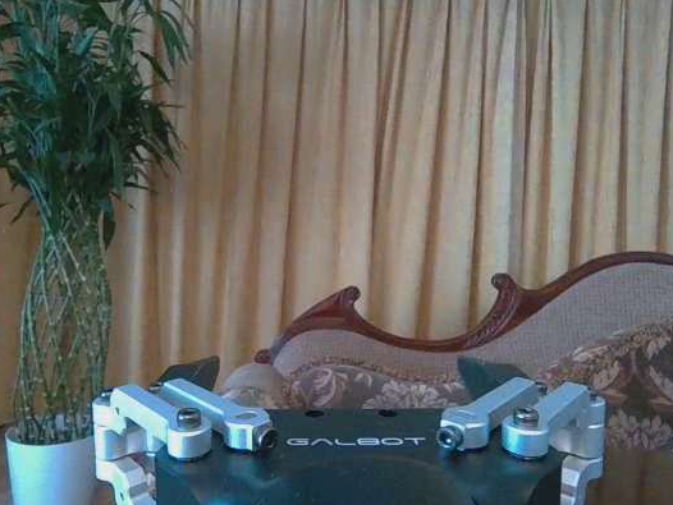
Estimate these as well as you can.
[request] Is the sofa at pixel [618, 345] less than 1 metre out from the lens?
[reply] No.
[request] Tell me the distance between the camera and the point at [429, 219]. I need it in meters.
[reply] 2.43
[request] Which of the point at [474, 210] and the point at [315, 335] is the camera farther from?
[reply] point at [474, 210]
